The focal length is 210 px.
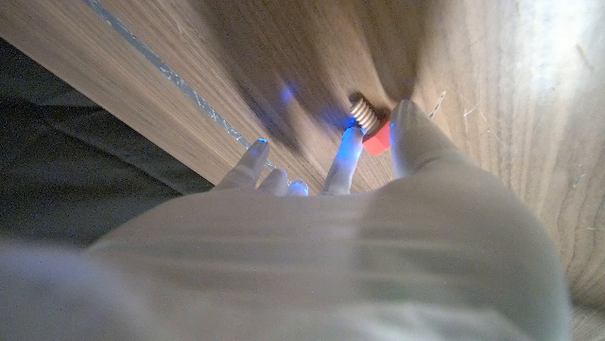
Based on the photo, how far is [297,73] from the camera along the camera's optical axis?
14.5cm

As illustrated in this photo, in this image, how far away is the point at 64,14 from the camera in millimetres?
187

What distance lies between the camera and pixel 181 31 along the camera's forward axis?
0.504 ft

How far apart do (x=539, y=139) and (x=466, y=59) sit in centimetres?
6.6

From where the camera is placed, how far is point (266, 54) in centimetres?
14.1

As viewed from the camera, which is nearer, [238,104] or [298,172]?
[238,104]

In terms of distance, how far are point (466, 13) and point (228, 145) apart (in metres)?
0.260

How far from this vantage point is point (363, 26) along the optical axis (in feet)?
0.347

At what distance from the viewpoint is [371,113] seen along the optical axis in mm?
141

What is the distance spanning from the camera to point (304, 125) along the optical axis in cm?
18.8

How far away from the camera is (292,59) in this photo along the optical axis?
0.449ft

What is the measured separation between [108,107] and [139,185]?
128 millimetres

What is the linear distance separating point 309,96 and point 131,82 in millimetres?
225

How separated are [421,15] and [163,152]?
0.460m

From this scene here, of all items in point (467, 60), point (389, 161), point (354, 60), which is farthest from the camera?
point (389, 161)

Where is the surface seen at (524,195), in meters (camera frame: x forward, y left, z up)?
(0.157, -0.162, -0.012)

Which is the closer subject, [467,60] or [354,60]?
[467,60]

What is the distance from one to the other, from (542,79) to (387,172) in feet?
0.369

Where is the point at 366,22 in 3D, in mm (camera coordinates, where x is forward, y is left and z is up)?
(104, -29, 71)

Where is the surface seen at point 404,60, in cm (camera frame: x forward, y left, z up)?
(11.2, -5.2, 5.8)

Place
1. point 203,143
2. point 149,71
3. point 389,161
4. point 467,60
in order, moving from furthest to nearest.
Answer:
point 203,143, point 149,71, point 389,161, point 467,60

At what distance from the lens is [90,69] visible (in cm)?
25.2

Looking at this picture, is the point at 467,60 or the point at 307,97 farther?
the point at 307,97
